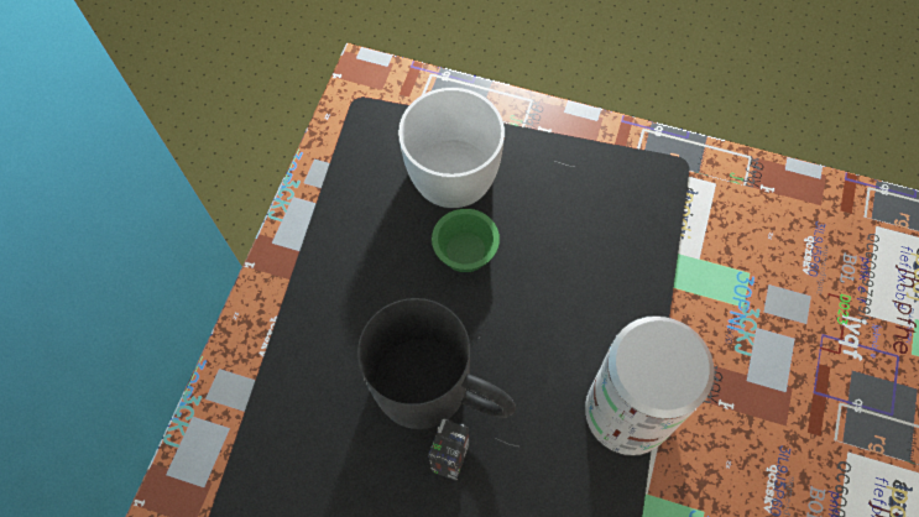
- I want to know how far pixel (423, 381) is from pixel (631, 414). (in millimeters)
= 176
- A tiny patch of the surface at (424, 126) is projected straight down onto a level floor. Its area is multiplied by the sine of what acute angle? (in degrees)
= 7
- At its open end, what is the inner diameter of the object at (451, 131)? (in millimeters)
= 78
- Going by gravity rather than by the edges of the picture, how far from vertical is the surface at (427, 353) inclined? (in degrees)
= 90
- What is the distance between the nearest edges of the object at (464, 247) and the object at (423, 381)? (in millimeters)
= 54
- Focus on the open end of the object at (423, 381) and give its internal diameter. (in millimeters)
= 74
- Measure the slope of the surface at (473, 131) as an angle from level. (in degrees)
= 79
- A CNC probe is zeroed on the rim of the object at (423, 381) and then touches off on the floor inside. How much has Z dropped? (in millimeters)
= 76
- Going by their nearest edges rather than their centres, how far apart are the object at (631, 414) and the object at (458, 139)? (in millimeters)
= 174
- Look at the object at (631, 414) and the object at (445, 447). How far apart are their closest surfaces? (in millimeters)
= 90
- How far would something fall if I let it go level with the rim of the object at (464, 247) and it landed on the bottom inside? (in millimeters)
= 20
